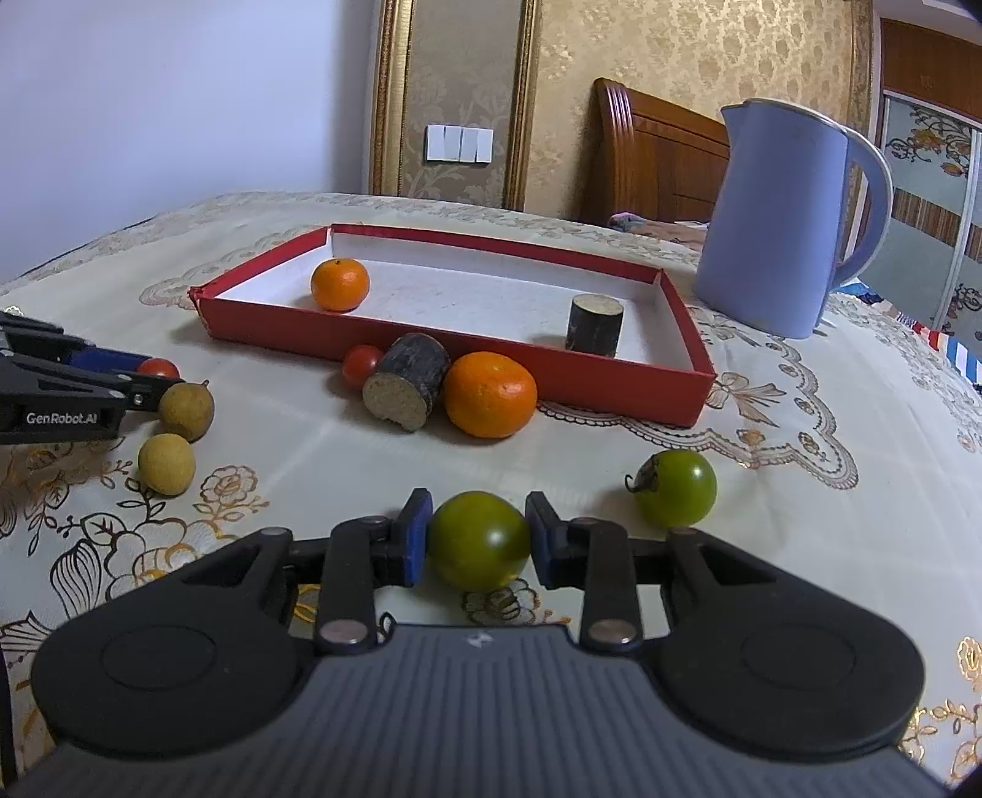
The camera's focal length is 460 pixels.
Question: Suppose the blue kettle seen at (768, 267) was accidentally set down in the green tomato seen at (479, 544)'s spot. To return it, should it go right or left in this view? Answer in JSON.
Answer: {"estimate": "right"}

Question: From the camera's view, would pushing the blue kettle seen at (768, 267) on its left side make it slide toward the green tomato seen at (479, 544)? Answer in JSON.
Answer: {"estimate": "no"}

